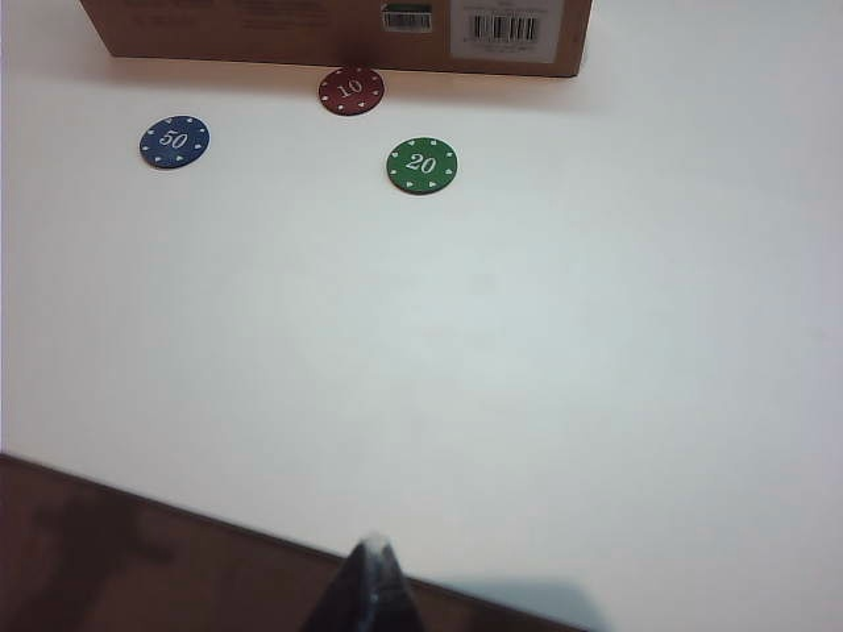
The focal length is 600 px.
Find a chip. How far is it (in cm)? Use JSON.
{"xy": [174, 141], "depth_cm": 34.2}
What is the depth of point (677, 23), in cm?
37.5
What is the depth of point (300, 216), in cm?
31.4
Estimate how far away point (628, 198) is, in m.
0.310
